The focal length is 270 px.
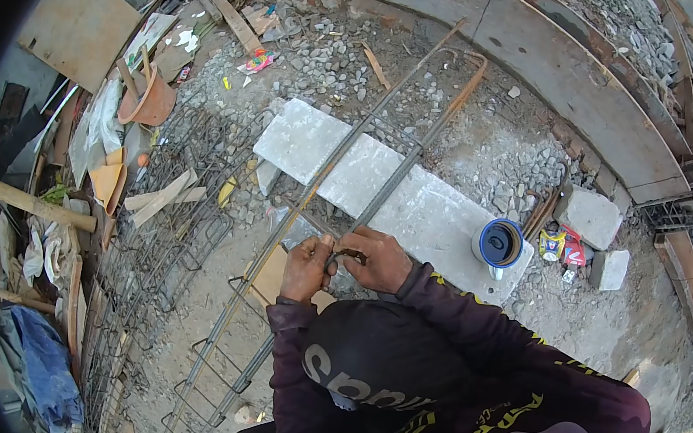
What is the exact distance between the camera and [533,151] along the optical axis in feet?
1.95

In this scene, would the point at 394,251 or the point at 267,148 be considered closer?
the point at 394,251

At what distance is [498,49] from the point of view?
538 mm

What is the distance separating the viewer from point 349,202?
0.49m

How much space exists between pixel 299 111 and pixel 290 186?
0.26 meters

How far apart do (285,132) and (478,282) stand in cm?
47.9

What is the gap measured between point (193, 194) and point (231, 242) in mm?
203

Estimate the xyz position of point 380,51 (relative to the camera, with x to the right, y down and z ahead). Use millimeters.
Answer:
(88, -504, 703)

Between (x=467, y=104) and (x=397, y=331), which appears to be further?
(x=467, y=104)

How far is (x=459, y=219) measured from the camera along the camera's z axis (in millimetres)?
448

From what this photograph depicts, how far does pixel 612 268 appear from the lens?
17.88 inches

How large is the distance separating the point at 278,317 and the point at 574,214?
720 millimetres

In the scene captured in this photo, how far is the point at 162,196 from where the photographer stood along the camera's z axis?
72.0 cm

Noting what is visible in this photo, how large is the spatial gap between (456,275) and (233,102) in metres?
0.85

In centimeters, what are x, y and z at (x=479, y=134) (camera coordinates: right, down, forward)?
(34.8, -22.7, 63.2)

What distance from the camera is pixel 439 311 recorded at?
0.34m

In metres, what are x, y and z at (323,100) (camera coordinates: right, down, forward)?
(-0.076, -0.347, 0.750)

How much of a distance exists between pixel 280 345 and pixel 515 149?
71.0 centimetres

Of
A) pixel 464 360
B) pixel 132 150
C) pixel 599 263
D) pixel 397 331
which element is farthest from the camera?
pixel 132 150

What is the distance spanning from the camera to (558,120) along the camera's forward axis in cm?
54.8

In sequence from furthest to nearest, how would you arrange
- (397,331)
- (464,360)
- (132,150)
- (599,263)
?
(132,150) > (599,263) > (464,360) > (397,331)

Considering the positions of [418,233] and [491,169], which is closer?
[418,233]

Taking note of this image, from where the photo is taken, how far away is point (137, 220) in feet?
2.32
